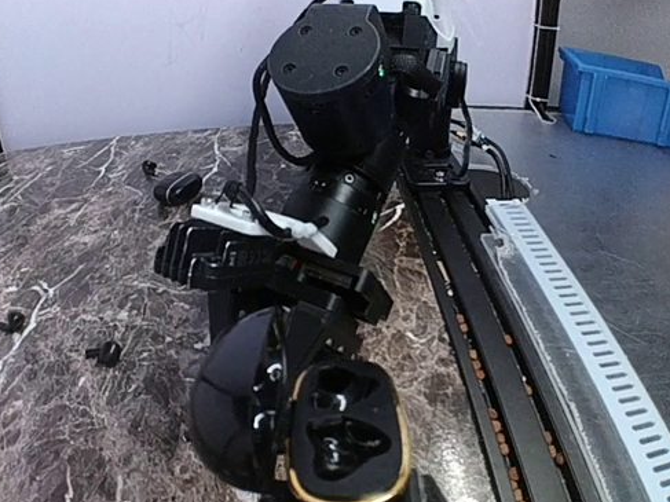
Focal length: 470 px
**Question:** Find the depth of the surface at (300, 365).
**Answer:** approximately 23.9 cm

**Question:** Report the depth value at the surface at (563, 244).
**Answer:** approximately 41.0 cm

**Question:** Of the two, the surface at (156, 387) and the surface at (311, 435), which is closest to the camera?
**Answer:** the surface at (311, 435)

**Question:** Please compare the surface at (147, 40) and the surface at (346, 26) and say which is nearer to the camera.
**Answer:** the surface at (346, 26)

**Question:** What distance is the surface at (149, 476) from the camera at?
**Answer:** approximately 23.0 cm

**Question:** what's the real distance the surface at (346, 26) to the surface at (311, 435)
**Answer:** approximately 20.0 cm

